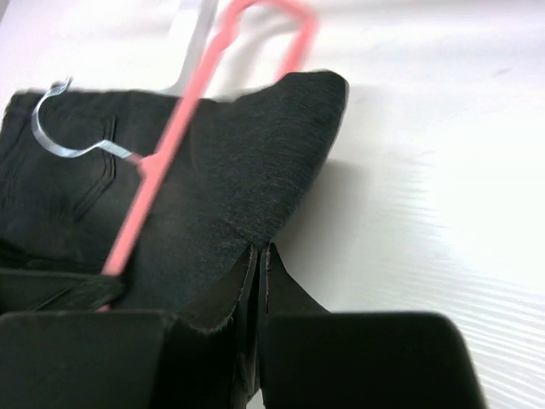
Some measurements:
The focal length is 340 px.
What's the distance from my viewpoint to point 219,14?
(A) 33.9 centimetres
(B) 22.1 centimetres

(A)

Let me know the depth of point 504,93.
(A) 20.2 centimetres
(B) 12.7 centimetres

(A)

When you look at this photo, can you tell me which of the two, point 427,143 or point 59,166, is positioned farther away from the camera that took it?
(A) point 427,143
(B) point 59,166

(B)

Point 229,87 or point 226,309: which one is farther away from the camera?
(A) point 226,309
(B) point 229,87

(B)

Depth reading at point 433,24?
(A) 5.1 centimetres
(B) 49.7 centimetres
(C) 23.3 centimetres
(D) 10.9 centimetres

(C)

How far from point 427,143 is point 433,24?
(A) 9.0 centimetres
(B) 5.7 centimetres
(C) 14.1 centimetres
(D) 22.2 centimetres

(A)

